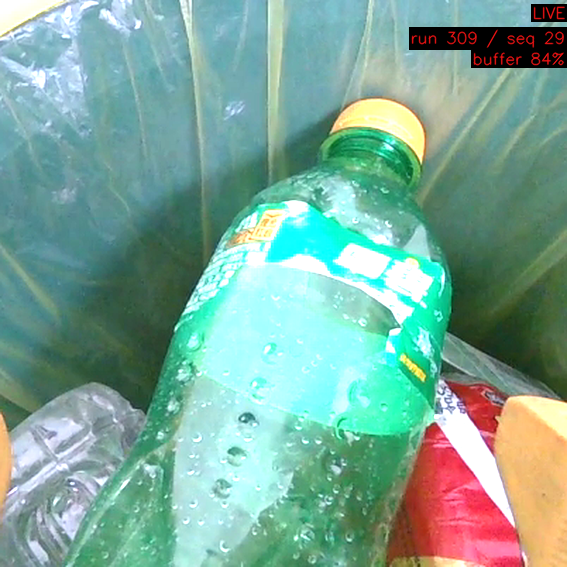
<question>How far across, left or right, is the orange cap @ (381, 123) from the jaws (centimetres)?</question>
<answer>4.0 centimetres to the right.</answer>
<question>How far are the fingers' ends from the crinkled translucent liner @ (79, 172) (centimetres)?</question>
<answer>Approx. 11.1 centimetres.</answer>
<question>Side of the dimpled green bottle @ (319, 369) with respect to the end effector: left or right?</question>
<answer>Right.</answer>
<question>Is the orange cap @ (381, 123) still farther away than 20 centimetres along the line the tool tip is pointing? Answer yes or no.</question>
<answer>No.</answer>
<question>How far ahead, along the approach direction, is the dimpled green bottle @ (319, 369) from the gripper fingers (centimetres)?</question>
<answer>Approx. 1.4 centimetres.</answer>
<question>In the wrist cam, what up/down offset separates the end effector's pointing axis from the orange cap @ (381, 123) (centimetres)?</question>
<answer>2.7 centimetres up.</answer>
